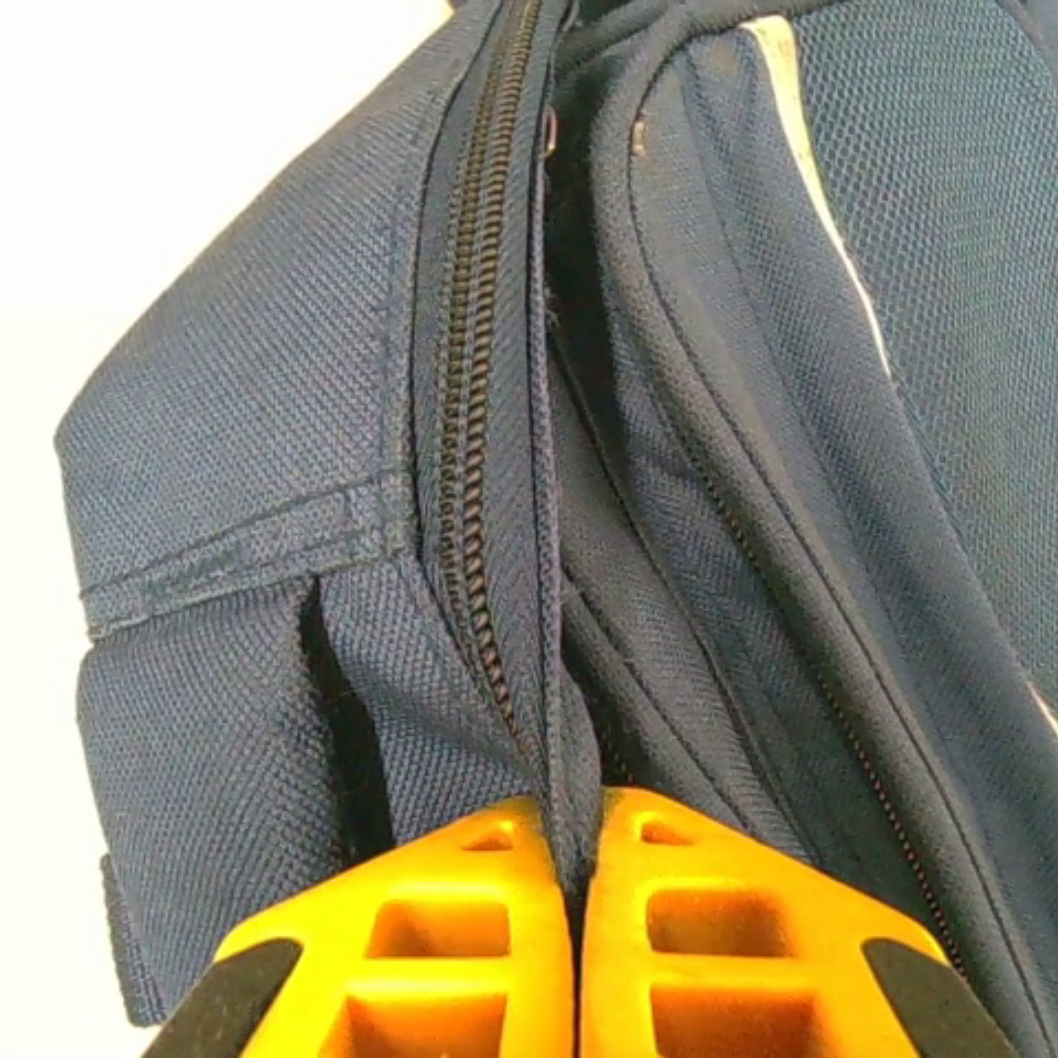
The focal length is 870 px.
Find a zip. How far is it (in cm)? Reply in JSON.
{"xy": [477, 214], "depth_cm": 8.7}
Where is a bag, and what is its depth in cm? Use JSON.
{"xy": [682, 402], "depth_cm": 11.3}
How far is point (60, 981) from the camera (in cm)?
21.5
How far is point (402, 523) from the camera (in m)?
0.086
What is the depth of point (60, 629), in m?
0.219
